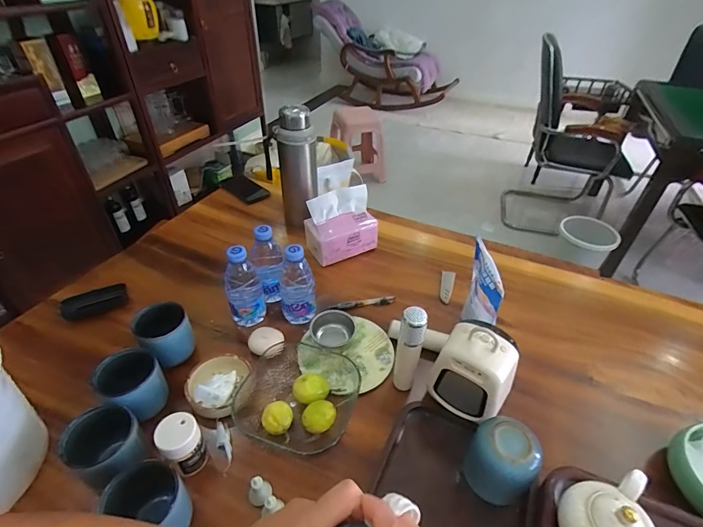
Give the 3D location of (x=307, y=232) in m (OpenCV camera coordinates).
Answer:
(-0.100, -0.071, 0.862)

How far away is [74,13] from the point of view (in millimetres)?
1605

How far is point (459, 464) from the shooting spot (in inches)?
20.40

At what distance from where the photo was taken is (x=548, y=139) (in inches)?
75.95

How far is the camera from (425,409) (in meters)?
0.58

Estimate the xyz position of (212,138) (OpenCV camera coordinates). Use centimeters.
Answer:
(-83.9, -75.1, 227.5)

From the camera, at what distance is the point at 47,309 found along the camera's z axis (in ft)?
2.40

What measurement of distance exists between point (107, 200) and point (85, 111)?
1.339ft

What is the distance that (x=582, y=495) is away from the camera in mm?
417

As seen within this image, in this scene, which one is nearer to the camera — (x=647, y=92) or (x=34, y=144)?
(x=34, y=144)

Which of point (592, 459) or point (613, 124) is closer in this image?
point (592, 459)

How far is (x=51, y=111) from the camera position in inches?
58.60

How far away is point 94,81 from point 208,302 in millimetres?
1605

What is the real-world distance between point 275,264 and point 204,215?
1.356ft

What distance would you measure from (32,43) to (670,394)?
225.0 cm

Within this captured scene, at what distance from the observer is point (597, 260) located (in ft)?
5.75

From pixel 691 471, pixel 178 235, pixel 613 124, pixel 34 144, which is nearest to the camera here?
pixel 691 471

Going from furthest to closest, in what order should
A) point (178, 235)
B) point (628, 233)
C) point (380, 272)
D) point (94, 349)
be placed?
point (628, 233)
point (178, 235)
point (380, 272)
point (94, 349)

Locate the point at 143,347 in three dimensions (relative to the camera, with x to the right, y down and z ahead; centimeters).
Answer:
(-31.9, 12.8, 57.9)

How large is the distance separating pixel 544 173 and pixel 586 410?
2.36 metres

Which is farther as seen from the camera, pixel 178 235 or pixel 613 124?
pixel 613 124

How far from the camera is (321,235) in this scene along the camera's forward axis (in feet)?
2.75

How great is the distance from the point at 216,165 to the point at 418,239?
6.289 feet
